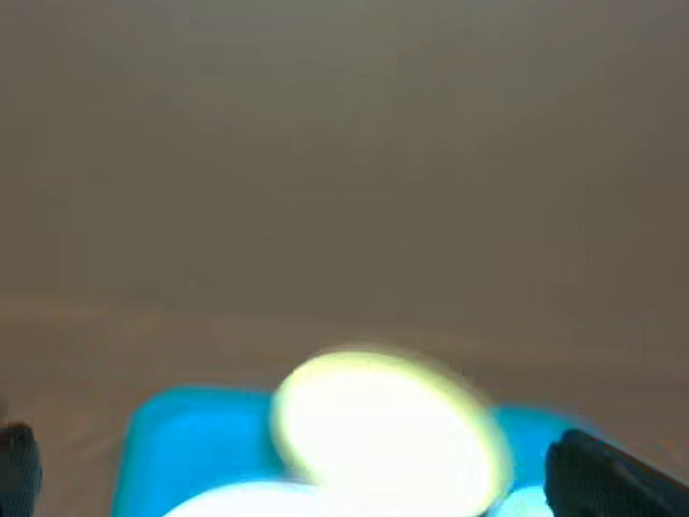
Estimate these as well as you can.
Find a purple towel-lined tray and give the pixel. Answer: No purple towel-lined tray in this image.
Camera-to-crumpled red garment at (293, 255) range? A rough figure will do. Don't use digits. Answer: Not in the image.
